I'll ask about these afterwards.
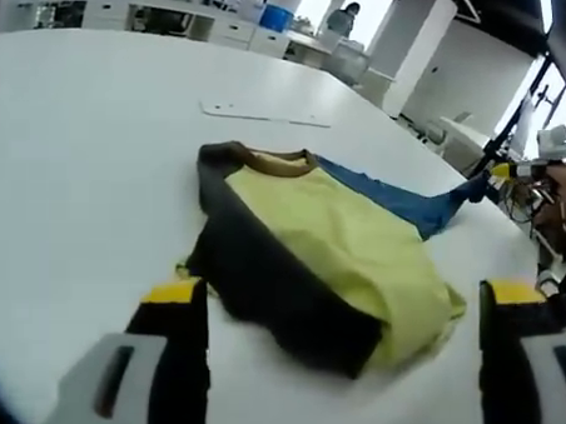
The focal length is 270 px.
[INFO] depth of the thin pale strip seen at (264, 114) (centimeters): 49.7
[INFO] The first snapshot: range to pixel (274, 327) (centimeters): 19.5
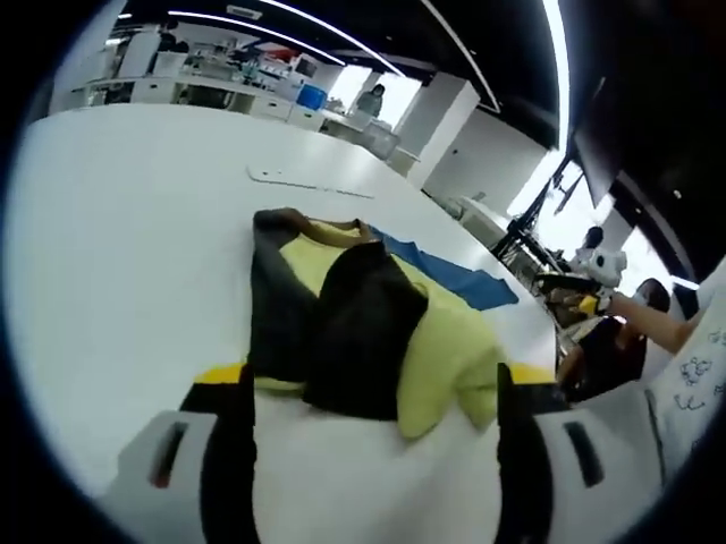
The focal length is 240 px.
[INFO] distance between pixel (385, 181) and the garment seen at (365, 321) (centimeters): 66.5
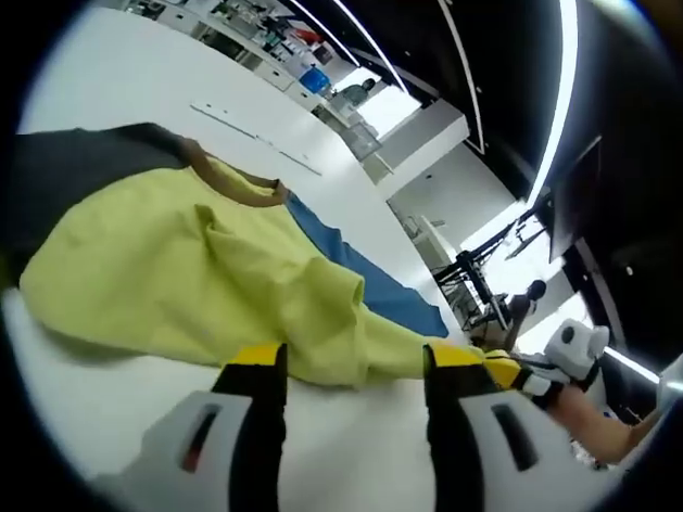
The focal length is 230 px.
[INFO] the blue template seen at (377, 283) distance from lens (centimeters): 34.1
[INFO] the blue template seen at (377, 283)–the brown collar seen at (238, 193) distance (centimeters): 23.2
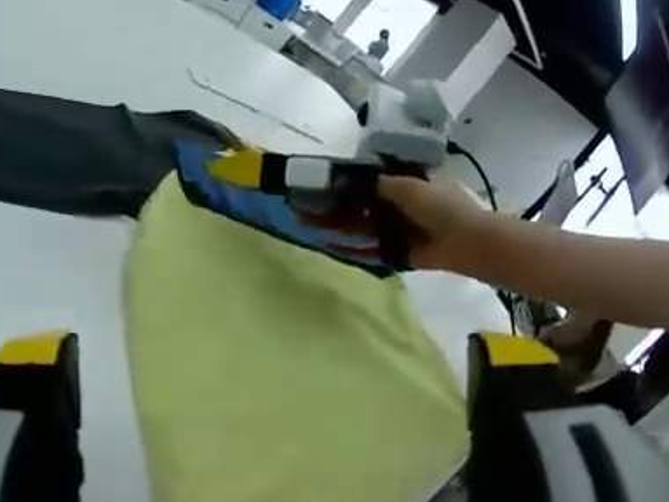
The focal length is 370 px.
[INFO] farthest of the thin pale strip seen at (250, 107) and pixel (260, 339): thin pale strip seen at (250, 107)
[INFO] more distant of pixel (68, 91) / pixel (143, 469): pixel (68, 91)
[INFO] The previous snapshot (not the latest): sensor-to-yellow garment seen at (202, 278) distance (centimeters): 12.0
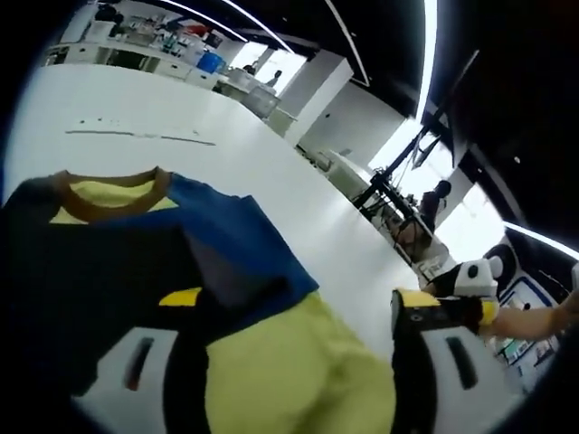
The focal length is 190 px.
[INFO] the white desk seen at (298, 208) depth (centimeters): 34.8
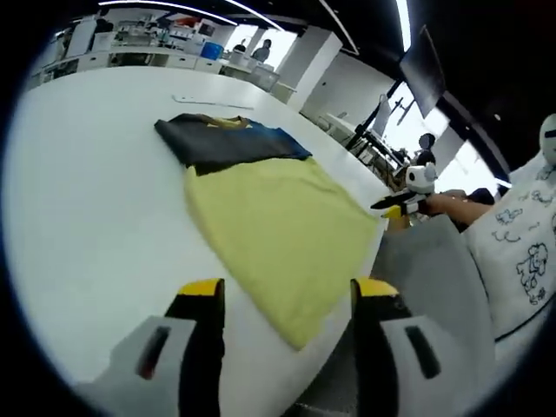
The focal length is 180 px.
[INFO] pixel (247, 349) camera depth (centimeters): 11.3
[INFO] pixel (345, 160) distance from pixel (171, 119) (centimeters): 61.7
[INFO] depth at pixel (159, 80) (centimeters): 43.0
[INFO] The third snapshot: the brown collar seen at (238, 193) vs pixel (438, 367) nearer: pixel (438, 367)
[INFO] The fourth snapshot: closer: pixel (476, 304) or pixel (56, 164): pixel (56, 164)
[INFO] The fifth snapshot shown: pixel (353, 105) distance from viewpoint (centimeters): 443.1
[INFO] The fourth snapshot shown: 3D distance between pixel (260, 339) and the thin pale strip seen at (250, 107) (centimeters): 43.3
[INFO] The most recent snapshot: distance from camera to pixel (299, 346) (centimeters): 13.4
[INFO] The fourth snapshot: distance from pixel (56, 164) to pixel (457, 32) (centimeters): 501.7
